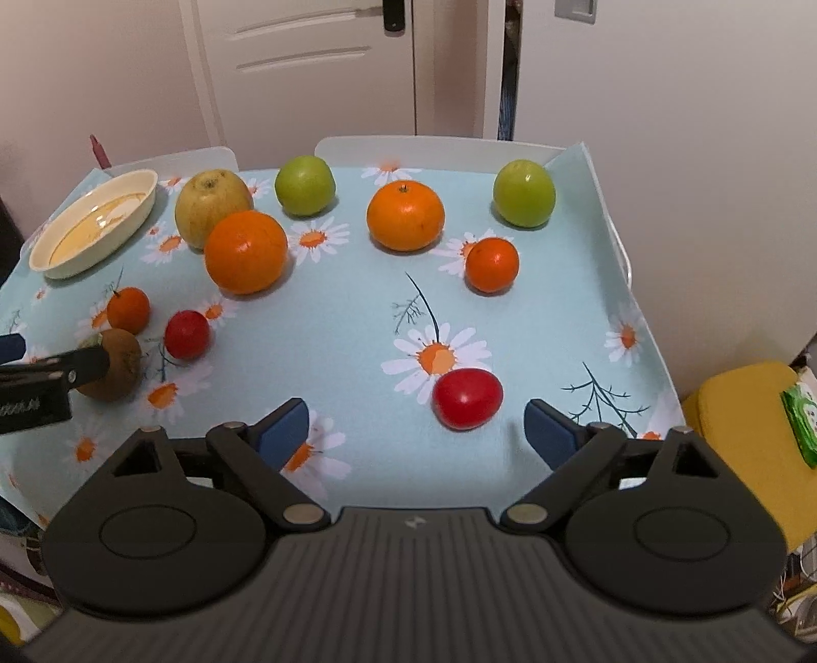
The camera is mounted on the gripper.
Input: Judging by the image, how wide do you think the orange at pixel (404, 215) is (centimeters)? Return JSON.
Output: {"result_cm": 5.7}
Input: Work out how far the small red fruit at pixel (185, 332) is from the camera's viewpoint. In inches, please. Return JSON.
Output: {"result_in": 8.1}
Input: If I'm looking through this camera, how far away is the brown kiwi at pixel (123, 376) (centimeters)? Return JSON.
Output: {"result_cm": 18.4}
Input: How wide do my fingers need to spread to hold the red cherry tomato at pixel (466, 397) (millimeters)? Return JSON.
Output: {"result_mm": 34}
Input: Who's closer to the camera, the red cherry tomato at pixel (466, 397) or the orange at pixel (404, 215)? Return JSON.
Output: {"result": "red cherry tomato"}
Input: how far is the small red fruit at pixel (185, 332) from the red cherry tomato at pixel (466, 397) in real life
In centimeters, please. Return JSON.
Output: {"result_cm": 17.0}
